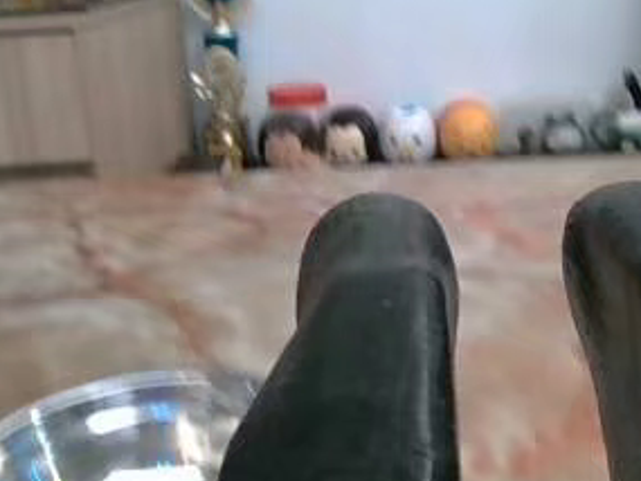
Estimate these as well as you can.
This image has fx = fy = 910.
Next: point (378, 135) or point (43, 275), which is closer to the camera?
Answer: point (43, 275)
Next: point (318, 133) or point (271, 401), which is closer to the camera?
Answer: point (271, 401)
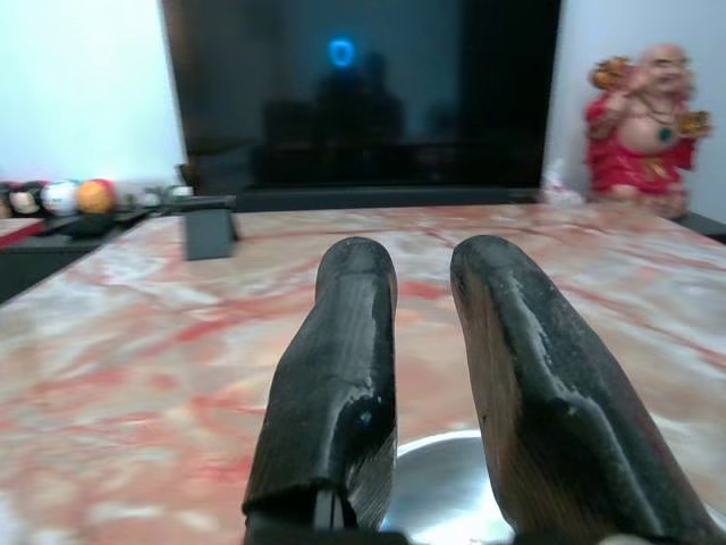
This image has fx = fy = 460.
Next: point (230, 293) or point (326, 302), which is closer to the camera?
Answer: point (326, 302)
Next: point (706, 383) or point (178, 281), which is closer to the camera?
Answer: point (706, 383)
